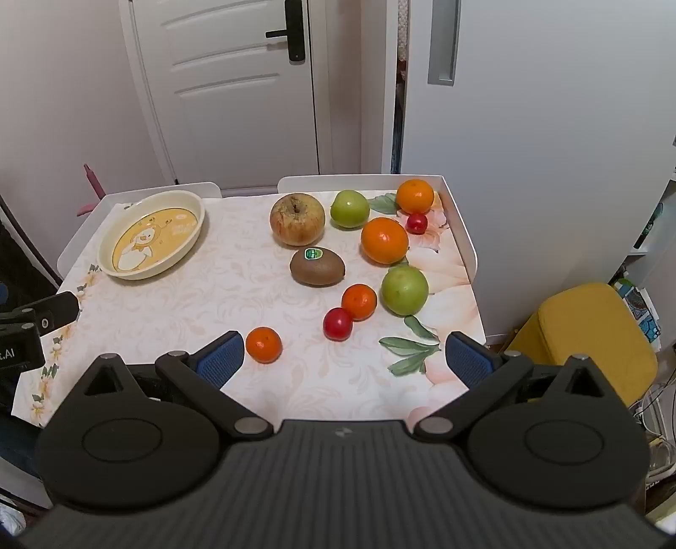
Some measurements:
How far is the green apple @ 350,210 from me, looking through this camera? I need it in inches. about 16.8 in
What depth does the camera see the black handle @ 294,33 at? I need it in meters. about 0.960 m
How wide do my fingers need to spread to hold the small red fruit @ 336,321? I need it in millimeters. about 30 mm
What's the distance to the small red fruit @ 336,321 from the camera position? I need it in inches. about 12.4 in
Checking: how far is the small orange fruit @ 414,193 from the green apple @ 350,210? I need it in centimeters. about 10.2 cm
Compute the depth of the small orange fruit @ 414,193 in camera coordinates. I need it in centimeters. about 45.1 cm
